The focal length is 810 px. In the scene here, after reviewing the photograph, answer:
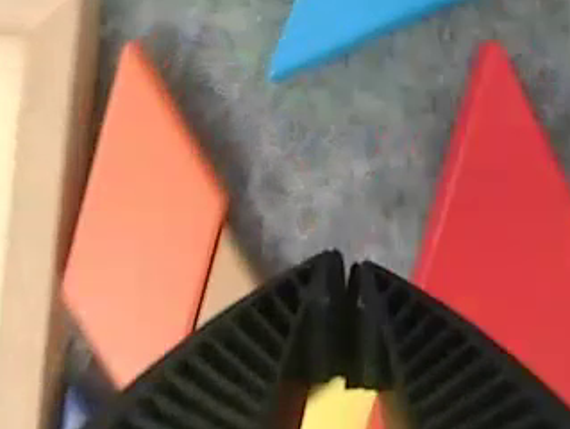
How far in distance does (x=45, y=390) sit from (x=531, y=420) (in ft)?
0.351

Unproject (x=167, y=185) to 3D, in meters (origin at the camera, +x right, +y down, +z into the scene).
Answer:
(-0.022, -0.006, 0.158)

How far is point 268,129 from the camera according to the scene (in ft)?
0.534

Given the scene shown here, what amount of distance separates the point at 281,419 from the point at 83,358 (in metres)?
0.083

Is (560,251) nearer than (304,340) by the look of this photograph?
No

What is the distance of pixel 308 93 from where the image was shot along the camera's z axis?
160 millimetres

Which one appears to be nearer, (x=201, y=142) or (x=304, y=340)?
(x=304, y=340)

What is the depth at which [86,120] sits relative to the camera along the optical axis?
0.533ft

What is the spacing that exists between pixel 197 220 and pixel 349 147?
0.107 feet

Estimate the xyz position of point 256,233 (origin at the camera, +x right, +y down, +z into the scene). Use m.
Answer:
(-0.006, 0.004, 0.166)

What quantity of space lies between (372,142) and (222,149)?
0.099 feet

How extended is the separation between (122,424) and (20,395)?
8.1cm

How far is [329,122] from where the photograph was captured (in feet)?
0.527

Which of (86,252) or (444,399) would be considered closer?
(444,399)

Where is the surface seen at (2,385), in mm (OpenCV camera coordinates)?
(-54, 32, 168)

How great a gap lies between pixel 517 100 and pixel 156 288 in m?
0.077

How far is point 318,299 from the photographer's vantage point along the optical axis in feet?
0.370

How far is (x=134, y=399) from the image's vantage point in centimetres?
9.7

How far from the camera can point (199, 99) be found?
0.539ft

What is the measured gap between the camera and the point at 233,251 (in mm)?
160

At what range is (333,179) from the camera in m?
0.162
